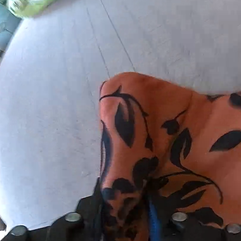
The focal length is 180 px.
**Using depth, how far is the spot at pixel x=203, y=105 from the spot at pixel x=20, y=3 (centimetres)?**
55

**What is the depth value of the spot at pixel x=217, y=133 (centimetres)?**
15

**Quick one: the spot at pixel x=229, y=156 or the spot at pixel x=172, y=224, which is farther out from the camera?**
spot at pixel x=229, y=156

**What depth would a depth sensor at the camera report for the spot at pixel x=20, y=3 (centimetres)?**
40

**Depth reading at the spot at pixel x=206, y=104 (centimetres)?**
16

**Determine whether the spot at pixel x=160, y=226 is positioned at a distance of less than 4 cm from the camera.**
no

